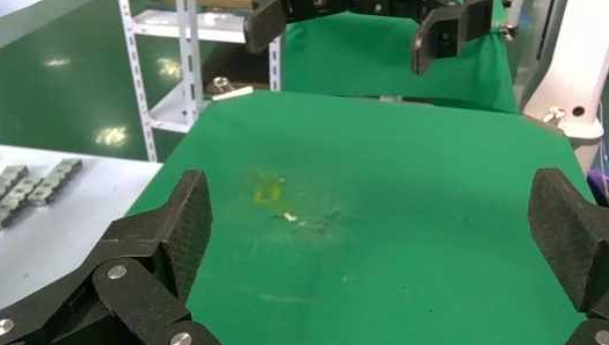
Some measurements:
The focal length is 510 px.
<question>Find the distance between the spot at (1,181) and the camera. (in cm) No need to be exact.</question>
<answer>89 centimeters</answer>
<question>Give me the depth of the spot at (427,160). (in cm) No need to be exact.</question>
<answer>76 centimeters</answer>
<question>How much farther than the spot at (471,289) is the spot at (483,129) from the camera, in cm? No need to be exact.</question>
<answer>29 centimeters</answer>
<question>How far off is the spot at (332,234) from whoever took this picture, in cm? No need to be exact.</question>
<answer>62 centimeters</answer>
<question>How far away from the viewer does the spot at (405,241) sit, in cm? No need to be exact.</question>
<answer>61 centimeters</answer>
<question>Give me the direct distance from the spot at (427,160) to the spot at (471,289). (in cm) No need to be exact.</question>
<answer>25 centimeters</answer>
